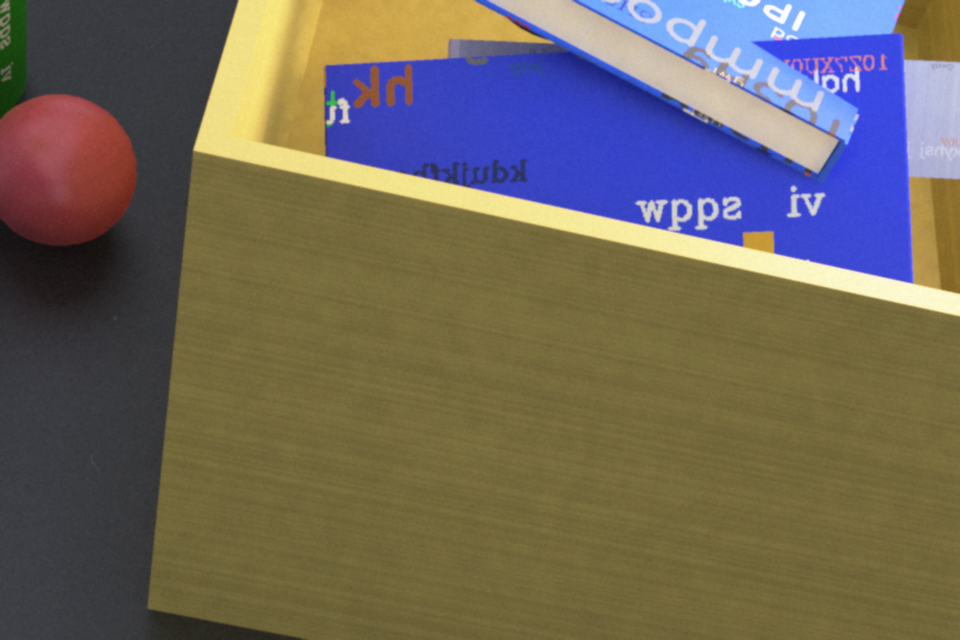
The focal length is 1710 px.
**Question:** Estimate how far the ball at x=63, y=170 lies from point x=279, y=133 in the physical scene. Report lengths in mm. Say it as you would aloud.
**Answer:** eighty millimetres

**Question:** Along the viewing direction, how far away is point x=380, y=123, in mm? Say it as you would aloud.
**Answer:** five hundred thirty-one millimetres

**Question:** Note to self: check how much farther the ball at x=63, y=170 is from the camera than point x=282, y=473. Report lengths in mm. Say it as you would aloud.
**Answer:** one hundred sixteen millimetres

**Question:** Check if point x=279, y=133 is closer to camera than point x=866, y=166.
**Answer:** no

**Question:** For this image, determine the depth of point x=364, y=42. Report lengths in mm. Say it as you would aloud.
**Answer:** seven hundred fifty-nine millimetres

**Question:** For this image, determine the depth of point x=763, y=123. Report lengths in mm. Say it as you would aloud.
**Answer:** five hundred eight millimetres

**Question:** If I'm looking through this camera, how far away is point x=826, y=453, in mm? Say it as you would aloud.
**Answer:** four hundred sixty-six millimetres

